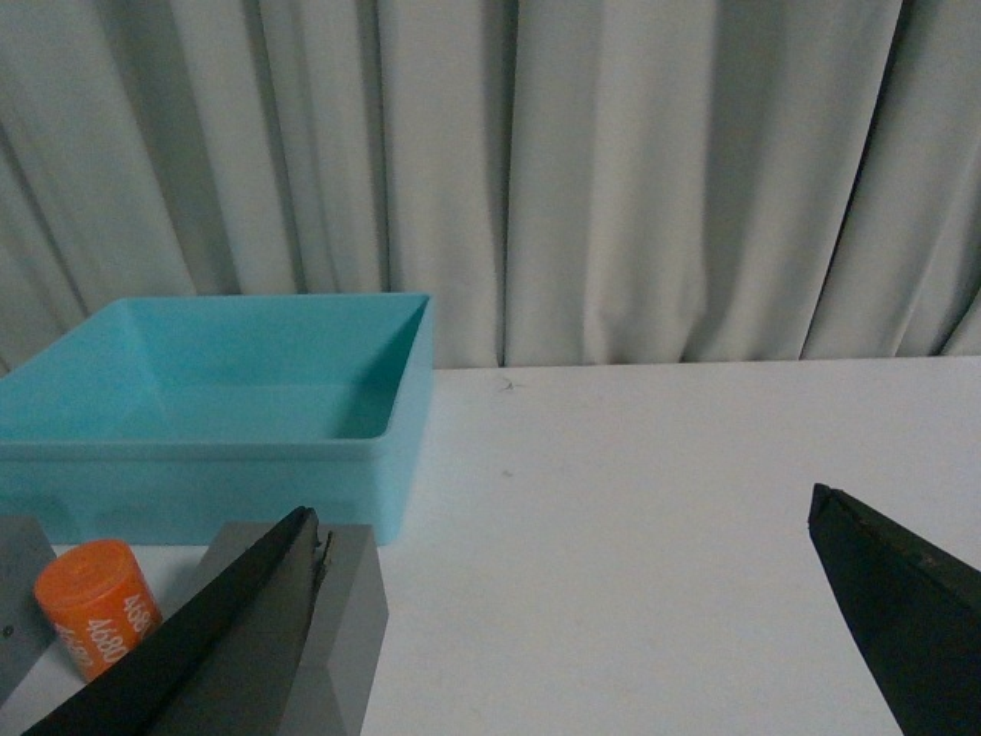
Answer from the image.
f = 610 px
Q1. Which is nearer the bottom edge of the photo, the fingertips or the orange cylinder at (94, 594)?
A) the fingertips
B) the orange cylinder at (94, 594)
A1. B

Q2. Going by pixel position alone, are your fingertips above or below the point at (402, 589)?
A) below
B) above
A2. B

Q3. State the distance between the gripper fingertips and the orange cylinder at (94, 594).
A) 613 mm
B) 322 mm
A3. B

